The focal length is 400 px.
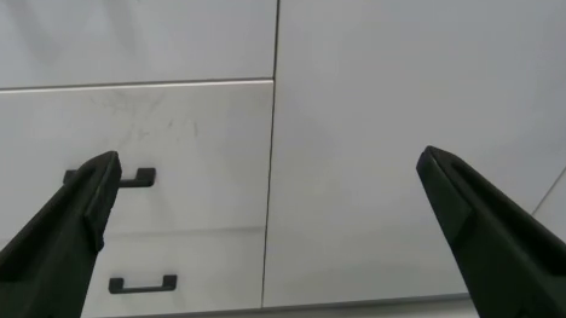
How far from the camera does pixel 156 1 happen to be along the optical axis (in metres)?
0.349

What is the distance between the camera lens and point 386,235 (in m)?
0.599

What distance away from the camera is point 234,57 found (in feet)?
1.286

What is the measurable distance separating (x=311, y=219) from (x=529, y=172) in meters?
0.298

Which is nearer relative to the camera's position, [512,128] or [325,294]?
[512,128]

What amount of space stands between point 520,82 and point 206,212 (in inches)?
15.63

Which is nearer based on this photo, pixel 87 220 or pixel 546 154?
pixel 87 220

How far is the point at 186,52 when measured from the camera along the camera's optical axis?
0.381m

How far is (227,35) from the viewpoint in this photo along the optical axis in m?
0.378

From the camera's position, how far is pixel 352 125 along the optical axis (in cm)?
46.4

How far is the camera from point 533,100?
1.592ft

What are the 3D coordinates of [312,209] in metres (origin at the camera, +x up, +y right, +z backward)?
(-0.070, 0.038, -0.540)

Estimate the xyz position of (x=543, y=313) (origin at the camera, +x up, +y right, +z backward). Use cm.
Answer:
(-3.2, 5.3, -8.3)

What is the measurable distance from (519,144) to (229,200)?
1.224 ft

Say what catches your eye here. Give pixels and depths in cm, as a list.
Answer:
- drawers [88,127]: 40.9 cm

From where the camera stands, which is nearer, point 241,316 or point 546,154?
point 546,154

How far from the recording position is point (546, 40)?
439 mm

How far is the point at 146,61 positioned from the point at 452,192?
337mm
